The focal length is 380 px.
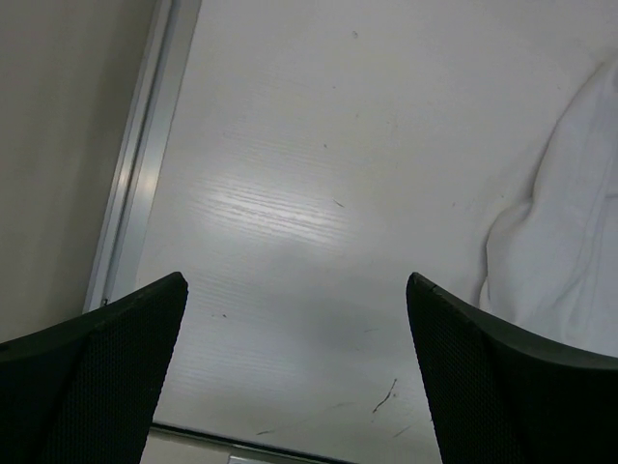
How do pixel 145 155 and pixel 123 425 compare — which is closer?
pixel 123 425

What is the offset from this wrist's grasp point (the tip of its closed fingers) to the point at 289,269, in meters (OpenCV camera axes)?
(-0.013, 0.016, 0.219)

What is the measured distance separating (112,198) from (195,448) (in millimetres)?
250

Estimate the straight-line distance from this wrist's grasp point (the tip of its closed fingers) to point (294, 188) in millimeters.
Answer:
229

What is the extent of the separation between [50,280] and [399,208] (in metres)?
0.342

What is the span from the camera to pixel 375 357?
1.215ft

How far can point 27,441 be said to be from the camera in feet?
0.223

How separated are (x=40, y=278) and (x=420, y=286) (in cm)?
37.2

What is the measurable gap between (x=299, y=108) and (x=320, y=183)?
0.076 metres

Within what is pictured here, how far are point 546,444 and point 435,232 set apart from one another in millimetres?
324

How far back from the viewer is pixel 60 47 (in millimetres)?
357

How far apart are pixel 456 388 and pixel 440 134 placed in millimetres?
326

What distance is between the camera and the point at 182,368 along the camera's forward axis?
36.3 centimetres

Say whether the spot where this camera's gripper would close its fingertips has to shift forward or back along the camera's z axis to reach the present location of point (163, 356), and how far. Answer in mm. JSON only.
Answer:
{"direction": "back", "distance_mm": 25}

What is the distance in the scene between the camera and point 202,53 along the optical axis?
36.8cm

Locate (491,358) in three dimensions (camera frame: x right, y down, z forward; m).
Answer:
(0.038, 0.025, 0.077)

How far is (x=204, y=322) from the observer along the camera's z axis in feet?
1.194

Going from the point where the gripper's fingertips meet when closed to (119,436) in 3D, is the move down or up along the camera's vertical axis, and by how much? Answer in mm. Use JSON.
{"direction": "down", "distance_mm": 35}

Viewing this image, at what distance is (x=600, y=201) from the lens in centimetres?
38.1

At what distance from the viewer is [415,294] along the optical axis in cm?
13.2

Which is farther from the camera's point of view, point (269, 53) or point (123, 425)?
point (269, 53)

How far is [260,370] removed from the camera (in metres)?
0.366

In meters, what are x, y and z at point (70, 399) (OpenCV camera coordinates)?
(-0.049, 0.034, 0.077)

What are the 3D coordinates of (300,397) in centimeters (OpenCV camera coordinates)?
(-0.8, 15.7, 36.7)

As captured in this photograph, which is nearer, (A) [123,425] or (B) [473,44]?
(A) [123,425]
